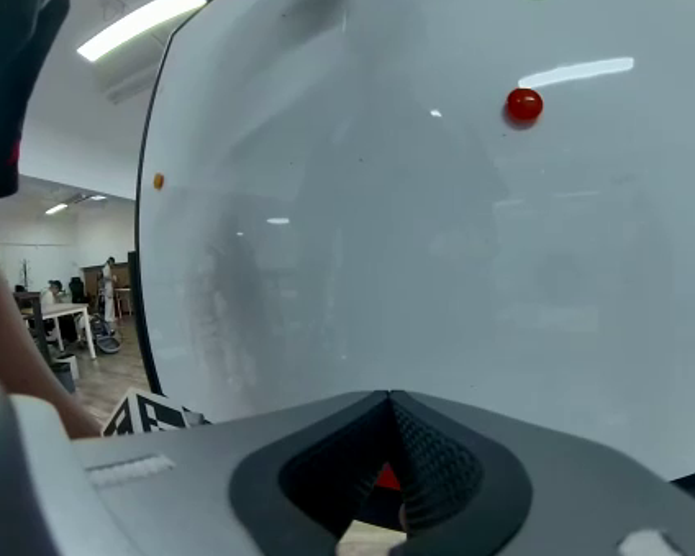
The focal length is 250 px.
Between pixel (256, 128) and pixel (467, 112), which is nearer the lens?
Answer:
Pixel (467, 112)
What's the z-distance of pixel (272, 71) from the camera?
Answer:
10.2 in
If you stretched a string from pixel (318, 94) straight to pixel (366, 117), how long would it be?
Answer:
2.8 in
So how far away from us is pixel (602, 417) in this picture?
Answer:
5.2 in
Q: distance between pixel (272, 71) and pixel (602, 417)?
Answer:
20.5 in
